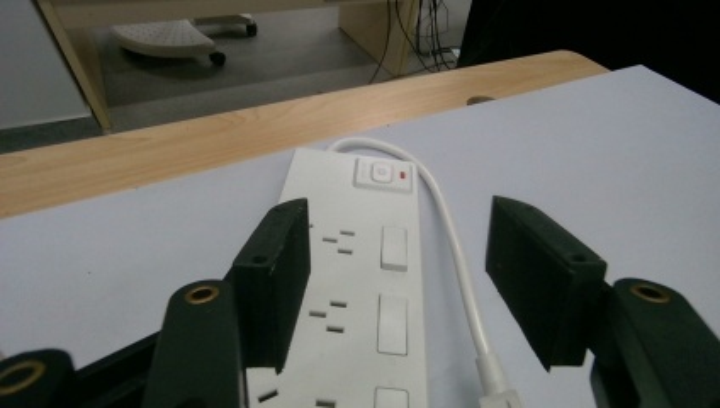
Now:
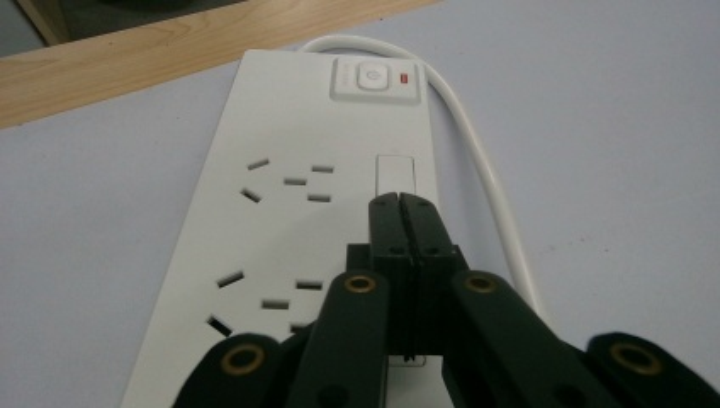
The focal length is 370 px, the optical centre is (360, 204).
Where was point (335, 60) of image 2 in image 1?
[356, 159]
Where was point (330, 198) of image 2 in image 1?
[352, 252]
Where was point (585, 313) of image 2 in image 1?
[517, 341]
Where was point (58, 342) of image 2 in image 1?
hidden
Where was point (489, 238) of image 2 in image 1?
[456, 287]
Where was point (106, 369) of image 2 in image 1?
hidden
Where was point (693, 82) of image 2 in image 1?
[610, 186]
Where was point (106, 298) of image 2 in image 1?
hidden
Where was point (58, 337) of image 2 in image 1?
hidden
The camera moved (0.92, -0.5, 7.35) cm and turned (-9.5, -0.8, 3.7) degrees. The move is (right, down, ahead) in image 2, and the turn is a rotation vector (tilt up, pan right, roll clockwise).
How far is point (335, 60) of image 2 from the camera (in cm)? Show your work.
Match in image 1: (356, 159)
Lens distortion: small
With the camera's turn undone = (356, 159) rotated by (9.5, 0.8, -3.7) degrees = (356, 95)
Parallax in y = 95 - 60 = 35 px
Pixels from centre = 95 - 204 = -109 px
Depth = (focal length · move down - pixels from centre · move ahead) / parallax = (370 · (-0.5) - (-109) · 7.35) / 35 = (-185 - (-801.15)) / 35 = 616.15 / 35 = 17.6 cm
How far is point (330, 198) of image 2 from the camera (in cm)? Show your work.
Match in image 1: (352, 252)
Lens distortion: small
With the camera's turn undone = (352, 252) rotated by (9.5, 0.8, -3.7) degrees = (358, 191)
Parallax in x = 358 - 330 = 28 px
Pixels from centre = 358 - 360 = -2 px
Depth = (focal length · move right - pixels from centre · move ahead) / parallax = (370 · 0.92 - (-2) · 7.35) / 28 = (340.4 - (-14.7)) / 28 = 355.1 / 28 = 12.7 cm
